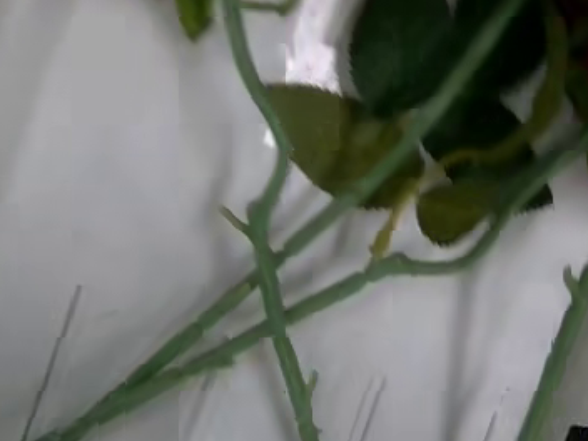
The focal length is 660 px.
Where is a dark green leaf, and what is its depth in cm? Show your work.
Pixel: (400, 44)
Edges: (360, 14), (448, 58)
Size in pixels = √((448 − 360)² + (58 − 14)²) = 98 px
Real size ≈ 3.1 cm
Depth = focal length × real size ÷ size in pixels = 660 × 3.1 ÷ 98 = 20.9 cm
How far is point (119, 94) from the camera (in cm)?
20.9
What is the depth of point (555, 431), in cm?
23.8
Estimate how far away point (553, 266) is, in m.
0.237
